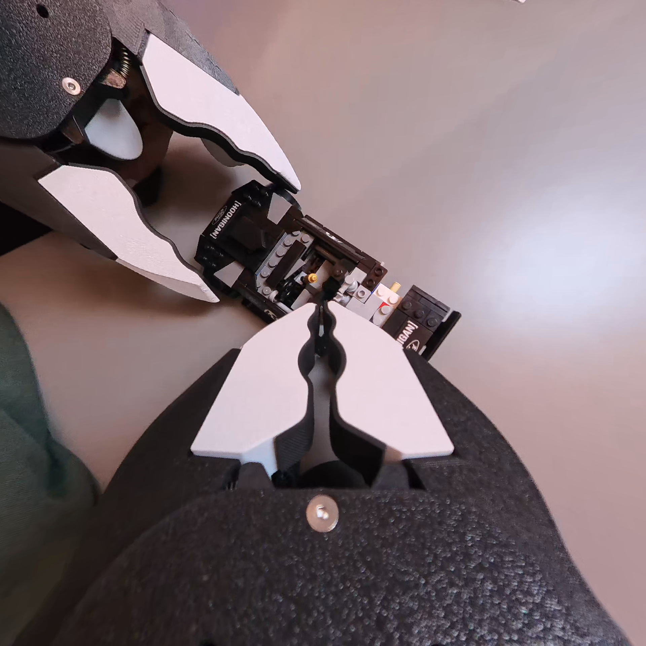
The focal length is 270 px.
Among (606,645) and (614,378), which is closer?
(606,645)

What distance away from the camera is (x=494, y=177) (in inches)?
6.97

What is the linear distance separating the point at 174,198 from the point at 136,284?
0.07m

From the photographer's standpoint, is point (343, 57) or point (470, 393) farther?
point (343, 57)

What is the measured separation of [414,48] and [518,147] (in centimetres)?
10.6

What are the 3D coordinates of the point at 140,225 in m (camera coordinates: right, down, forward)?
(-0.094, -0.050, 0.139)

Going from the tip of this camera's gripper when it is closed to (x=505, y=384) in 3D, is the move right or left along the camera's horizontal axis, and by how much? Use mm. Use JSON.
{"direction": "right", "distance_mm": 110}

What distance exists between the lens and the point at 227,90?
13.9cm

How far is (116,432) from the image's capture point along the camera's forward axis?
0.657ft

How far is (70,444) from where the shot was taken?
0.21 metres

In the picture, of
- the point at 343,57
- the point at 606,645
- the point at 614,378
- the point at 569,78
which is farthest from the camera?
the point at 343,57

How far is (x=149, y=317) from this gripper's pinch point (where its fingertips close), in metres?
0.15

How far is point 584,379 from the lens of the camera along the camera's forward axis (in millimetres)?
156

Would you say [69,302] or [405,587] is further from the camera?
[69,302]

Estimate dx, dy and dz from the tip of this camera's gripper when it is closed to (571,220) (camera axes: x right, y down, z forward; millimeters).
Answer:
(153, -55, 23)

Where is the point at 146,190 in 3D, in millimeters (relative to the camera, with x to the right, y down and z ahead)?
(-143, -108, 220)

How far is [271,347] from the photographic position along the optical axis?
0.10m

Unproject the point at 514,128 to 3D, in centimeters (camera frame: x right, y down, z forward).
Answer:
(12.6, -12.8, 17.8)

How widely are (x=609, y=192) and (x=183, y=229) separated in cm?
28.7

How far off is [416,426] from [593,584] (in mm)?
182

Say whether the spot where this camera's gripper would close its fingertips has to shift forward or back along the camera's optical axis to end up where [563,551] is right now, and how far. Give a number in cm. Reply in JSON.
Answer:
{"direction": "back", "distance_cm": 9.6}

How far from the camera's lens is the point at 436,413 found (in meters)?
0.07

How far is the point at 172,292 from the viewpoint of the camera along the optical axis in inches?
8.12

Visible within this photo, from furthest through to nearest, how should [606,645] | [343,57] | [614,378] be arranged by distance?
[343,57] > [614,378] > [606,645]

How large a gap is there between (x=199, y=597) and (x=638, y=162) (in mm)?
280

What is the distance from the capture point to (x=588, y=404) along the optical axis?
15.5 centimetres

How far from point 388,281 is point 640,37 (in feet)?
0.72
